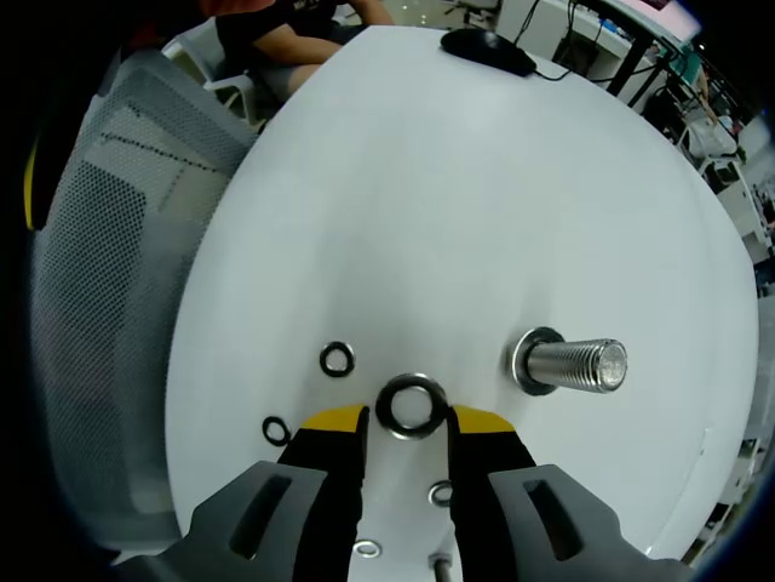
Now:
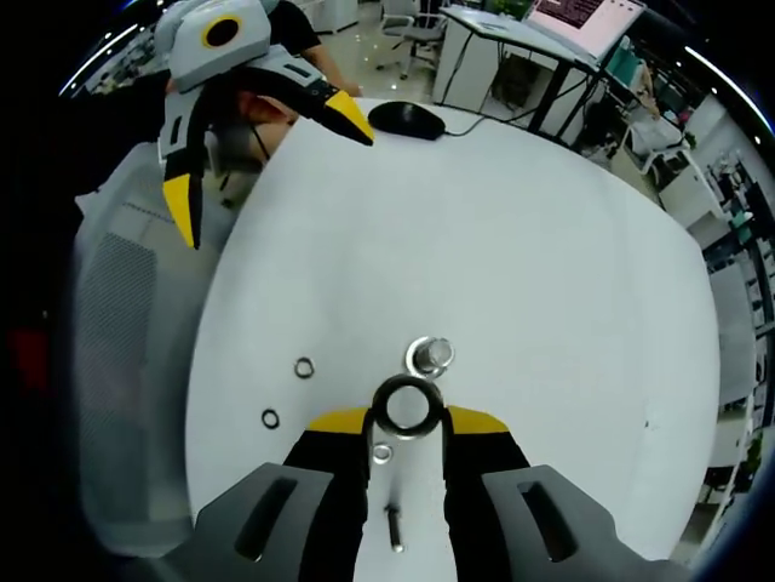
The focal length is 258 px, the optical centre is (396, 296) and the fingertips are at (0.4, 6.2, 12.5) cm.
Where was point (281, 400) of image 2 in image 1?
[291, 406]
